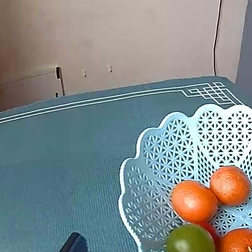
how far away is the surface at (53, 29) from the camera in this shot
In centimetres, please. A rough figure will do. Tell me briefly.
Depth: 119 cm.
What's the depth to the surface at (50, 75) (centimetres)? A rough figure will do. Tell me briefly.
That's 130 cm.
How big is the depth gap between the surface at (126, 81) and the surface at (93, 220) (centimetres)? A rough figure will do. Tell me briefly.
The gap is 124 cm.
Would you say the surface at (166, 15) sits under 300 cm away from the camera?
Yep
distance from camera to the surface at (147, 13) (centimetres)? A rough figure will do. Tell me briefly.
127 cm or so.
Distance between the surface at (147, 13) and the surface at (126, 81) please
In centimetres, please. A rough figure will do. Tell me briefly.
The distance is about 41 cm.
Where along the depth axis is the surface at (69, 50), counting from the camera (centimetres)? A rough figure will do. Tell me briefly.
It's about 128 cm away.
